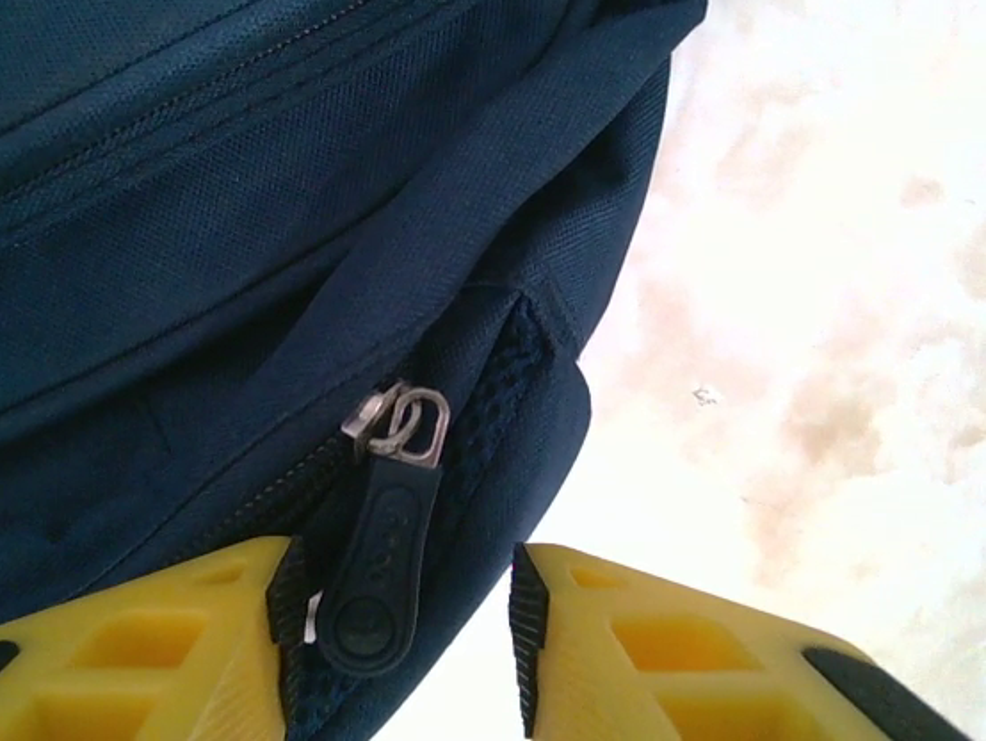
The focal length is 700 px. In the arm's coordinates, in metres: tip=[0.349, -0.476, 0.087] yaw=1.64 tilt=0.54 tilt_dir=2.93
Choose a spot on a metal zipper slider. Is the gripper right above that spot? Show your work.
Metal zipper slider: at (367, 611)
Going straight down, the gripper lands at: (409, 573)
Error right in the image ≈ -0.006 m
Error up in the image ≈ -0.005 m
Image right, in the arm's axes = (cos(yaw), sin(yaw)) = (cos(1.64), sin(1.64)) = (-0.069, 0.998)
Image up, in the arm's axes = (-sin(yaw), cos(yaw)) = (-0.998, -0.069)
Move = error right × image right + error up × image up = -0.006 × (-0.069, 0.998) + (-0.005) × (-0.998, -0.069) = (0.005, -0.006) m
Target = tip + move = (0.349, -0.476) + (0.005, -0.006) = (0.354, -0.482) m
Distance to move = √(0.005² + (-0.006)²) = 0.008 m
Lined up (within 0.02 m)? 0.008 < 0.02, so yes
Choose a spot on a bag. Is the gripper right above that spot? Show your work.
Bag: at (216, 162)
Going straight down, the gripper lands at: (409, 573)
Error right in the image ≈ -0.030 m
Error up in the image ≈ 0.061 m
Image right, in the arm's axes = (cos(yaw), sin(yaw)) = (cos(1.64), sin(1.64)) = (-0.069, 0.998)
Image up, in the arm's axes = (-sin(yaw), cos(yaw)) = (-0.998, -0.069)
Move = error right × image right + error up × image up = -0.030 × (-0.069, 0.998) + 0.061 × (-0.998, -0.069) = (-0.059, -0.034) m
Target = tip + move = (0.349, -0.476) + (-0.059, -0.034) = (0.290, -0.510) m
Distance to move = √((-0.059)² + (-0.034)²) = 0.068 m
Lined up (within 0.02 m)? 0.068 ≥ 0.02, so no
